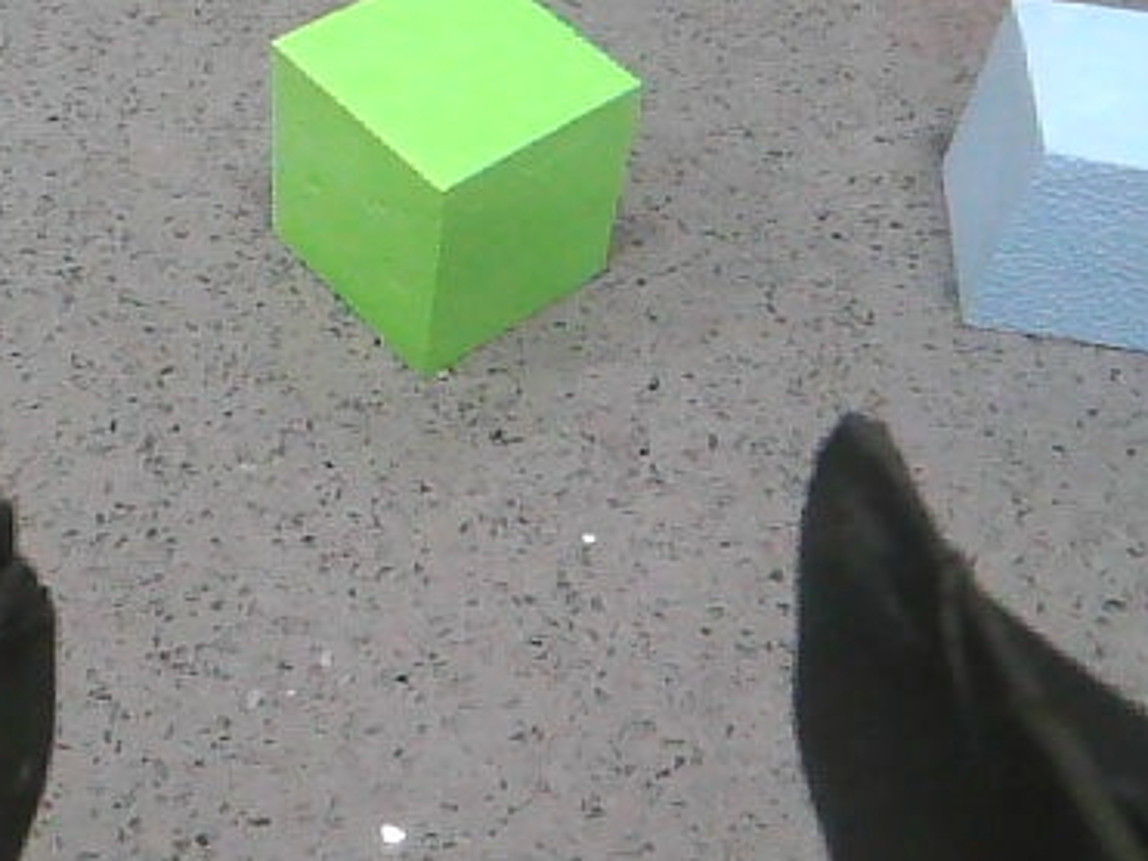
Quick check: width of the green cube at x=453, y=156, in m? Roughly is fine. 0.09 m.
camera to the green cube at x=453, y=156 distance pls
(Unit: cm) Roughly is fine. 32 cm.
